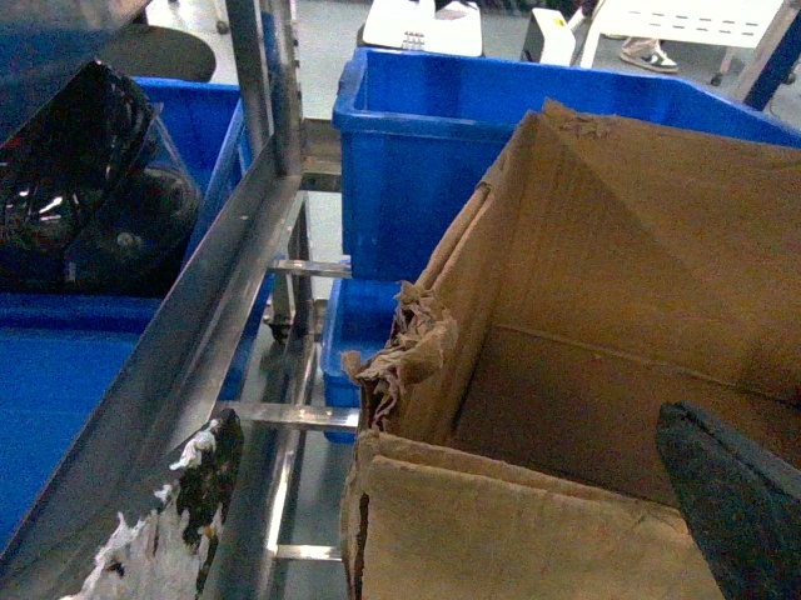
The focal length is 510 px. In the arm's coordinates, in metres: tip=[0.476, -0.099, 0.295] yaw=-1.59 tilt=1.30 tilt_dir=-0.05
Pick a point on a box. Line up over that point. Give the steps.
Box: at (613, 278)
Spot straight below the gripper: (437, 497)
Gap right in the image ≈ 0.173 m
Gap up in the image ≈ 0.249 m
Image right, in the arm's axes = (cos(yaw), sin(yaw)) = (cos(-1.59), sin(-1.59)) = (-0.019, -1.000)
Image up, in the arm's axes = (-sin(yaw), cos(yaw)) = (1.000, -0.019)
Move = gap right × image right + gap up × image up = 0.173 × (-0.019, -1.000) + 0.249 × (1.000, -0.019) = (0.246, -0.178) m
Target = tip + move = (0.476, -0.099) + (0.246, -0.178) = (0.722, -0.277) m
Length of the move = √(0.246² + (-0.178)²) = 0.304 m
Lined up to begin with (within 0.02 m)? 0.304 ≥ 0.02, so no
